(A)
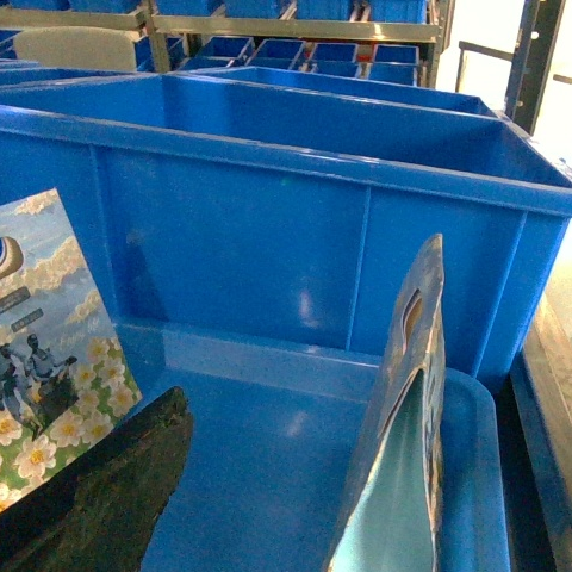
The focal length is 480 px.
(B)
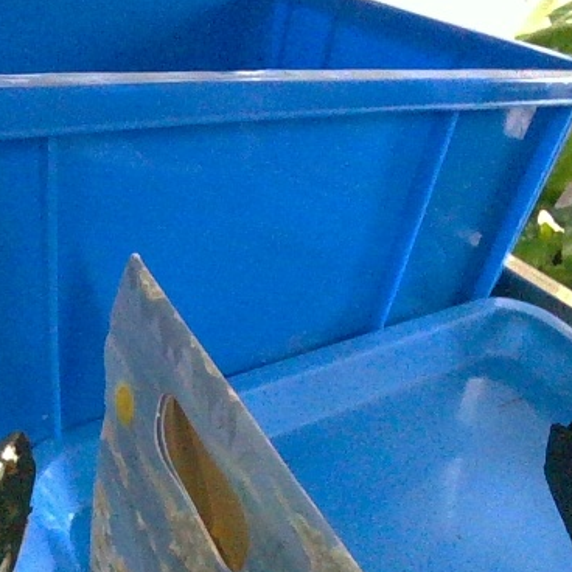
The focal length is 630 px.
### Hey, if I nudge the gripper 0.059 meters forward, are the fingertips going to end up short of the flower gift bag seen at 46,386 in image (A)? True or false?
true

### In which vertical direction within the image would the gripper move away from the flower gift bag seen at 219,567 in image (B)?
up

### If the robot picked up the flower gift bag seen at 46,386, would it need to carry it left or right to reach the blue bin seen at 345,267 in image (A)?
right

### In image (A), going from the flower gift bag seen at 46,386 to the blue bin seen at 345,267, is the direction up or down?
up

